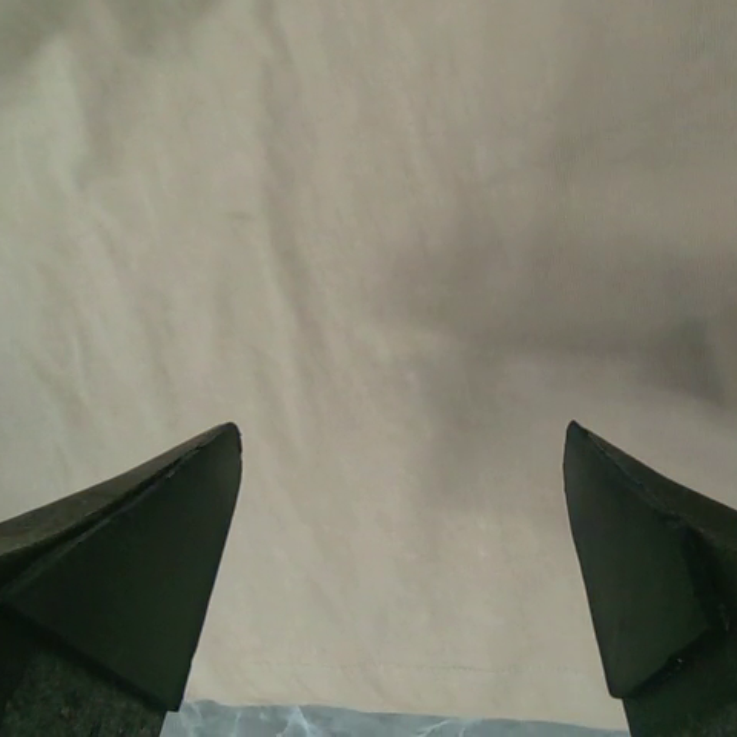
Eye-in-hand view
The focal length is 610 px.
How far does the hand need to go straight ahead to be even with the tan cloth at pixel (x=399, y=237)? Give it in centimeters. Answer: 6.1
